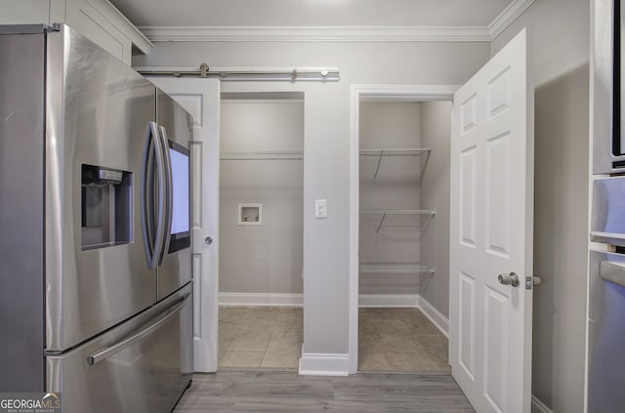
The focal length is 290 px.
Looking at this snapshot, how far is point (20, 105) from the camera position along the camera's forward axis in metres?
0.97

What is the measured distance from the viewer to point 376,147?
348 cm

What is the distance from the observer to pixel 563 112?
58.2 inches

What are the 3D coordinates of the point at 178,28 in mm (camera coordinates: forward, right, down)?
(2121, -975, -1291)

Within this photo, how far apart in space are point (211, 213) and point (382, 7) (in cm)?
177

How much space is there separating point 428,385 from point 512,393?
0.72 m

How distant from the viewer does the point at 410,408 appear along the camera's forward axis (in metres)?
1.76

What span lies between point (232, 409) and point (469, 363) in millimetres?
1454

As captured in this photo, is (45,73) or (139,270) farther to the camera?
(139,270)

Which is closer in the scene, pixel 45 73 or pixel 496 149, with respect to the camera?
pixel 45 73

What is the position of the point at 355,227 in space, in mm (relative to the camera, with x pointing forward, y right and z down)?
(2117, 315, 156)

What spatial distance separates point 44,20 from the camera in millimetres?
1390

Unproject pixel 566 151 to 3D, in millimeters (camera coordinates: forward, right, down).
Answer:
(1457, 1269, -273)

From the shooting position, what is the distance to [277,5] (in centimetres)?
186

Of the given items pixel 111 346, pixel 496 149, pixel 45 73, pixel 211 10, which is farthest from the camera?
pixel 211 10

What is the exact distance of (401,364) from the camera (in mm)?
2230

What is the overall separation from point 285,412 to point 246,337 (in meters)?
1.09

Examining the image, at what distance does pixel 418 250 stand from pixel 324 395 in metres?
2.10

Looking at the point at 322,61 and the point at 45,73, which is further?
the point at 322,61

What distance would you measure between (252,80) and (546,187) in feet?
6.46

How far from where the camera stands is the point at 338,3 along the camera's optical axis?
1.83m

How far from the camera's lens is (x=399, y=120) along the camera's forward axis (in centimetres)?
347

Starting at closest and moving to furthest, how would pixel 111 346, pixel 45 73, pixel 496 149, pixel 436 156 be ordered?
pixel 45 73, pixel 111 346, pixel 496 149, pixel 436 156
